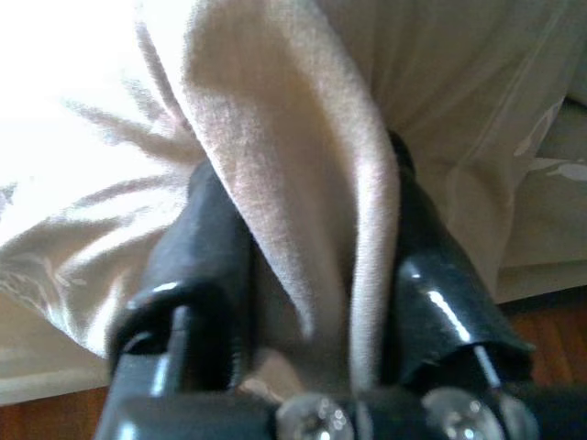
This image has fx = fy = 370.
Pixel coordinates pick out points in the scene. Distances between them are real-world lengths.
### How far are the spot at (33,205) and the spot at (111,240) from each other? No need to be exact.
3 cm

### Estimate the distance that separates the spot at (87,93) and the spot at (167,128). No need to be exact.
3 cm

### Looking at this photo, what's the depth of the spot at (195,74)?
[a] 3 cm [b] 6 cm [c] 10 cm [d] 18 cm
b

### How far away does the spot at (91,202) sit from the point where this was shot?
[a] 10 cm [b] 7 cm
a

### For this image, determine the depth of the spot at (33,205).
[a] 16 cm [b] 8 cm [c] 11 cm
c

